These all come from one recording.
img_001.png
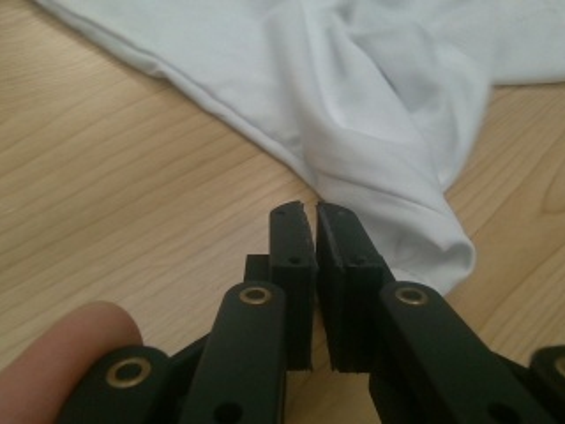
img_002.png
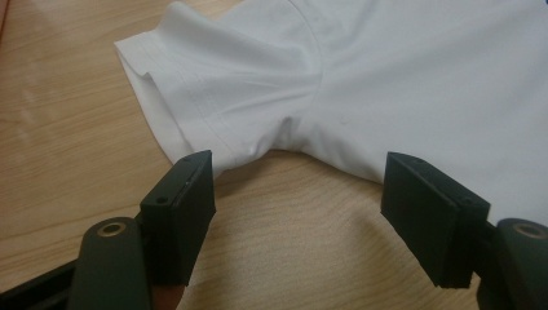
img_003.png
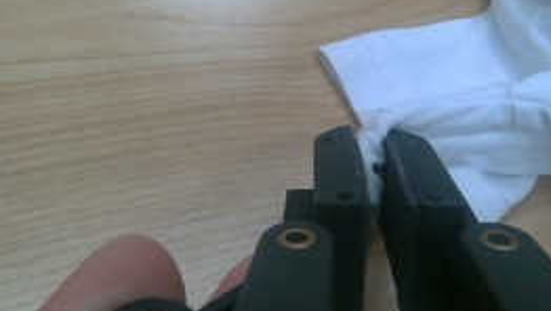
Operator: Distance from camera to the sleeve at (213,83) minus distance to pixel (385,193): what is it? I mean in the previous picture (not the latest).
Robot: about 0.046 m
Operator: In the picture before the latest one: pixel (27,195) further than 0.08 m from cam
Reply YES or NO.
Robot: YES
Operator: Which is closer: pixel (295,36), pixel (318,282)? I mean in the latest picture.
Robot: pixel (318,282)
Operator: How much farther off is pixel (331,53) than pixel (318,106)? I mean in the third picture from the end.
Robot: about 0.030 m
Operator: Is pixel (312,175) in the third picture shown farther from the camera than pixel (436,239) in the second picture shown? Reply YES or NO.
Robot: YES
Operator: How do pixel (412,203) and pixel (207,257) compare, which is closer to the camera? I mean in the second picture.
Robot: pixel (412,203)
